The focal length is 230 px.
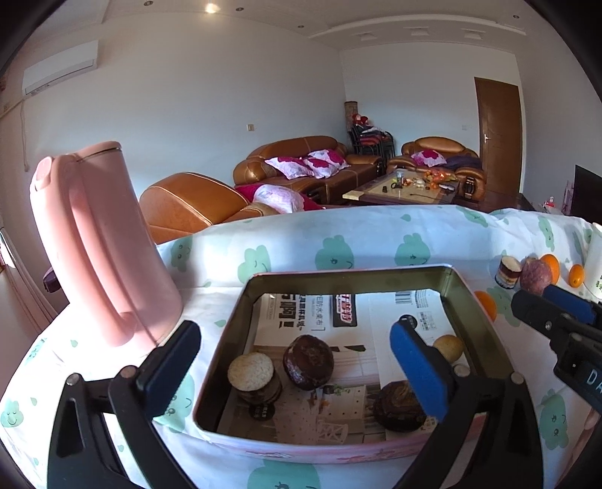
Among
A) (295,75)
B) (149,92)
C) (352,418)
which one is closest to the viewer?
(352,418)

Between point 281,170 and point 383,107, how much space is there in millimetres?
2857

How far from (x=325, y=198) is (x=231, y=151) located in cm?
122.1

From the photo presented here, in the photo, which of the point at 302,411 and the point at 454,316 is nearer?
the point at 302,411

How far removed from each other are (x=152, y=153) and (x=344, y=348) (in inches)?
91.83

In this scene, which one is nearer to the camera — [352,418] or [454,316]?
[352,418]

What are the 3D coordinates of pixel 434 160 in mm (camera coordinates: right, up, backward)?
(2061, 1425, -2703)

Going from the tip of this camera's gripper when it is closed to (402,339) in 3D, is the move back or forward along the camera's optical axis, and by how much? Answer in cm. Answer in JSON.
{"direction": "back", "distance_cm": 3.9}

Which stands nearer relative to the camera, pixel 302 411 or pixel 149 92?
pixel 302 411

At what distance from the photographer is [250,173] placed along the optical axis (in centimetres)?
232.5

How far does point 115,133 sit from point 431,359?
2.396 m

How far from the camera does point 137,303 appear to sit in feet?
0.614

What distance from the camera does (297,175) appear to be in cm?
221.6

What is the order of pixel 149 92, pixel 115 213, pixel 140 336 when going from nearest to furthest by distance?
pixel 115 213 < pixel 140 336 < pixel 149 92

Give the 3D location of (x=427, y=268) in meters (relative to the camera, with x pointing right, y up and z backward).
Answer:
(0.126, -0.011, -0.192)

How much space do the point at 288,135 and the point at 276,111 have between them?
1.337 feet

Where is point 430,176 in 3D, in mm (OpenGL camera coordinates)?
(1258, 745, -1756)

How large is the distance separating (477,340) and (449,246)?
0.134 m

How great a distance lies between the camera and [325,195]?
2.220 meters

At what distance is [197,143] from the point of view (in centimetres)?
205.5

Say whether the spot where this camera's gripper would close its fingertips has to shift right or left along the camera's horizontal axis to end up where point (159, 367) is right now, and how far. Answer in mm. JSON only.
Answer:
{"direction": "left", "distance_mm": 48}

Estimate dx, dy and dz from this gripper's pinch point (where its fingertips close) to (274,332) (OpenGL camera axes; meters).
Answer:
(-0.018, -0.035, -0.074)

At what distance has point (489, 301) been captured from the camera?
0.155 metres

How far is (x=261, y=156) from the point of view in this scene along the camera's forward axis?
7.964 feet

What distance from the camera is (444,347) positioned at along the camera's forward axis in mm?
139

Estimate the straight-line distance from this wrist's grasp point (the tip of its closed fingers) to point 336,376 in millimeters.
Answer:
72

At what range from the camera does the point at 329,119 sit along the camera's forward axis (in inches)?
136.50
